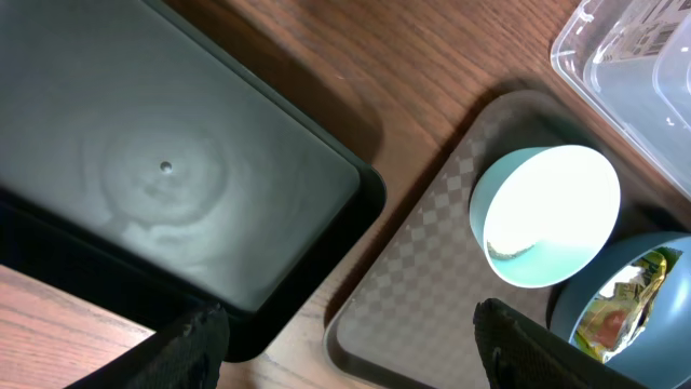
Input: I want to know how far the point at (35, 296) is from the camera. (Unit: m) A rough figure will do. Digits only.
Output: 0.26
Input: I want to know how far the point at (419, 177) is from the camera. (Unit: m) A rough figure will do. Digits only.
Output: 0.29
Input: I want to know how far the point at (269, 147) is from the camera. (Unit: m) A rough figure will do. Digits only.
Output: 0.26
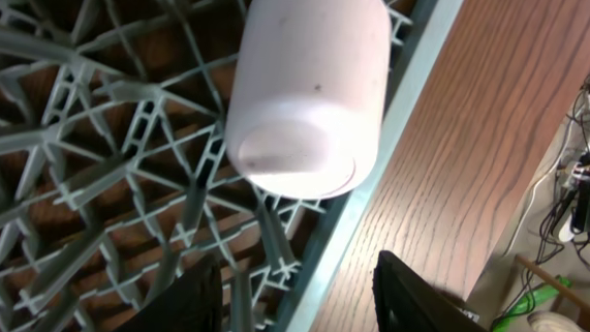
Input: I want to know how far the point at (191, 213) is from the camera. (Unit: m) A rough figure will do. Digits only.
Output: 0.20
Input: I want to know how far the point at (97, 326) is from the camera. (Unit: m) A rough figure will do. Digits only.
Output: 0.25
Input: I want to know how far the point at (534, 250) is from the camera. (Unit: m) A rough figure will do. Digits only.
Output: 1.38
